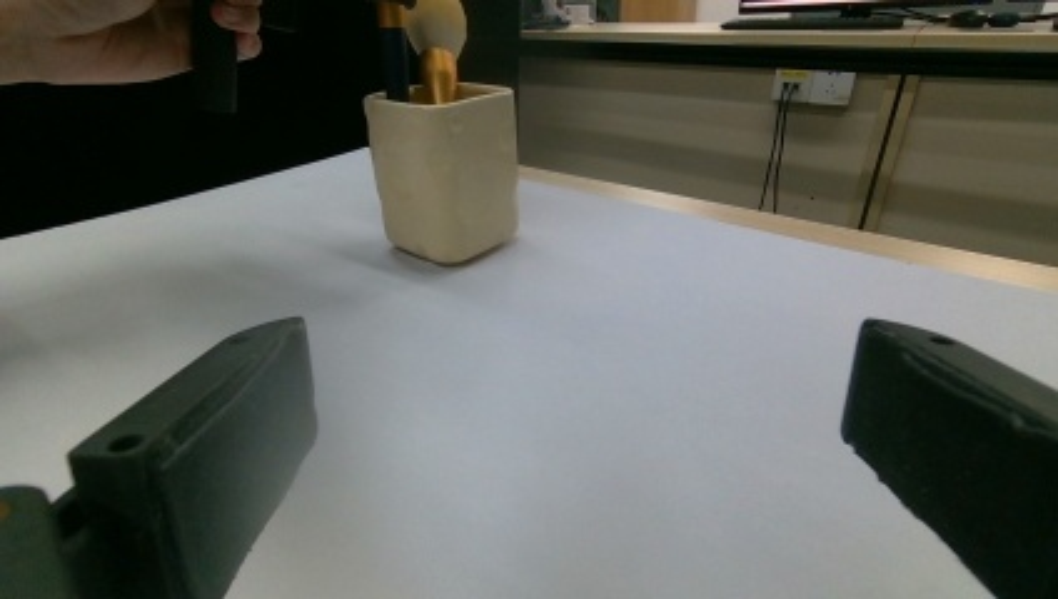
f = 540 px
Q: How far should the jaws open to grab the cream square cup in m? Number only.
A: 0.097
